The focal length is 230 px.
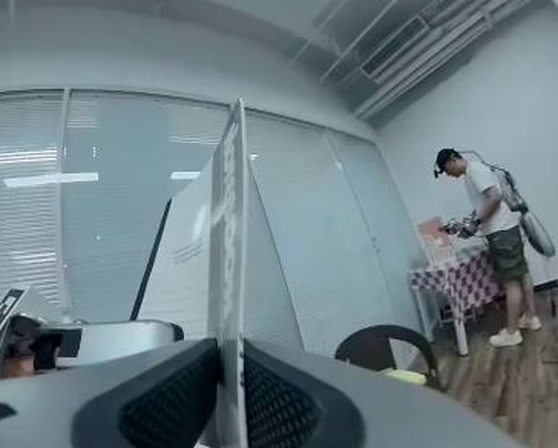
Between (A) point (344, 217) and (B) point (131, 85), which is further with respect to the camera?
(A) point (344, 217)

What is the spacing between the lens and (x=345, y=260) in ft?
5.752

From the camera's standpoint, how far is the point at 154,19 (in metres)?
1.519

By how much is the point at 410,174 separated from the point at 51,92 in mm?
3580

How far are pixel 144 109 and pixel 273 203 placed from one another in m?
1.009

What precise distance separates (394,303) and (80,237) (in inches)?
92.32

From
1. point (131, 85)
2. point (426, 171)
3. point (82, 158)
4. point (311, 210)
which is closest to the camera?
point (82, 158)

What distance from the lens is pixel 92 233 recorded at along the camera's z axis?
2.633 ft

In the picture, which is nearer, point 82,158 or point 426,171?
point 82,158

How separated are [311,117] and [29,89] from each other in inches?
89.81

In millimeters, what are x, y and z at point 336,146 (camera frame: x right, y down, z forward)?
(597, -778, 2334)

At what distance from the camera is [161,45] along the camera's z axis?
1.438 m

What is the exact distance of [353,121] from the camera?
2.845 m

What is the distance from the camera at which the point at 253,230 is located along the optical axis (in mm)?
1337

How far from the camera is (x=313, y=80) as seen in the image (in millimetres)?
2692

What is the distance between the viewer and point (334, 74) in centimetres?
293.2

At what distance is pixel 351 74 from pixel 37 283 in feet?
12.412

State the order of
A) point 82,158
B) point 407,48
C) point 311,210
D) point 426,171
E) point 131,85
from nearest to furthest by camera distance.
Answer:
point 82,158 → point 131,85 → point 311,210 → point 407,48 → point 426,171

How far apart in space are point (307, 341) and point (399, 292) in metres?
1.263

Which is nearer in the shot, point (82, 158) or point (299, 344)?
point (82, 158)

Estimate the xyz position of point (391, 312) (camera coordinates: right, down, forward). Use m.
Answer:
(0.997, 0.746, 1.921)

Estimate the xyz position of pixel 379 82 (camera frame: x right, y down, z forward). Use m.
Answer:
(1.299, -1.722, 2.618)

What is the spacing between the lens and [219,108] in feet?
5.116
